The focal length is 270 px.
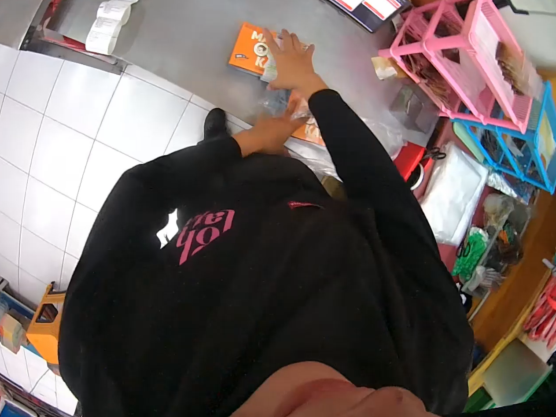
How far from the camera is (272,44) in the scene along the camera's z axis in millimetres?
498

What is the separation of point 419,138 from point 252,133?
54.1cm

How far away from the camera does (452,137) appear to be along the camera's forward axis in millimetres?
733

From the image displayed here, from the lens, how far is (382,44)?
0.622 metres

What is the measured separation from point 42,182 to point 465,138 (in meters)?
2.124

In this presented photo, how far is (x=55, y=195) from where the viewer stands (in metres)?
1.239

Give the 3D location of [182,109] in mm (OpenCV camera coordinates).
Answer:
(-492, -520, 1291)

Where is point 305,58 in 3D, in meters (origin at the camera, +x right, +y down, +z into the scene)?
(0.062, -0.294, 0.475)

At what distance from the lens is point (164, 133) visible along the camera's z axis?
1311 millimetres

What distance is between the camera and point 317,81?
0.474 meters

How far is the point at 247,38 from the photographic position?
1.672 ft

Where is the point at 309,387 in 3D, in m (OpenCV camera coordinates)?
(0.017, 0.082, 0.105)

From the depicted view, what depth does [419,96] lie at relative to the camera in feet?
2.302

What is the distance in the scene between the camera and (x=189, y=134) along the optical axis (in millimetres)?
1338
